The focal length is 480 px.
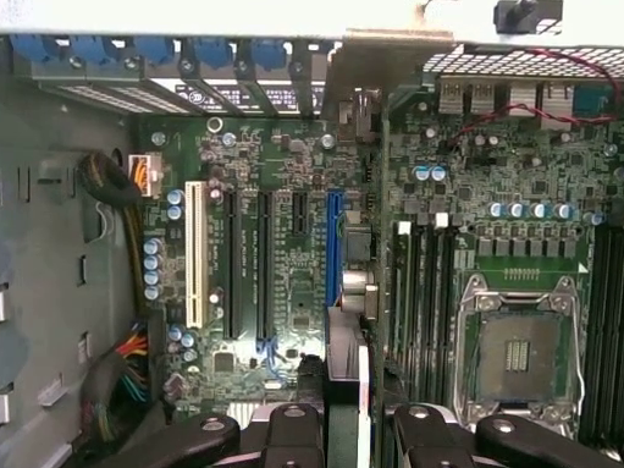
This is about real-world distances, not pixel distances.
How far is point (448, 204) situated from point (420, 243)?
2.9cm

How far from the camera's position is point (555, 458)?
88mm

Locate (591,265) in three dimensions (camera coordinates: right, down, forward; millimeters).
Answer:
(173, 20, 290)

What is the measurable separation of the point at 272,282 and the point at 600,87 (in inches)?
8.69

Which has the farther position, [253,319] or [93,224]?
[253,319]

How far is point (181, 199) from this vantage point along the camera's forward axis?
0.284 m

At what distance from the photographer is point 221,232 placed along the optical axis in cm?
29.0

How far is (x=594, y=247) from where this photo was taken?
0.289 metres

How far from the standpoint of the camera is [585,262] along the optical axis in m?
0.290

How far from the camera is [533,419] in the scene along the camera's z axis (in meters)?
0.298

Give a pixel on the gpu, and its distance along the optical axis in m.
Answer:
(348,373), 0.127 m

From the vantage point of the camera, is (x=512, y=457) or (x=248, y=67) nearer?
(x=512, y=457)

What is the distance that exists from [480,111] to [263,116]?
0.408 ft

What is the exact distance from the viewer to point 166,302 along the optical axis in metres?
0.295

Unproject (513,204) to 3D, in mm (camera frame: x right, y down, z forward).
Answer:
(119, -17, 280)

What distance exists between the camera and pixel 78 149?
22.7cm

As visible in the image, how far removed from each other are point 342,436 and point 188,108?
18.9 cm

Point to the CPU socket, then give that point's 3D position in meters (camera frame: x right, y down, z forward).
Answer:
[519, 354], at (0.129, 0.075, 0.296)

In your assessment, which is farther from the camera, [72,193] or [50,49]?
[72,193]
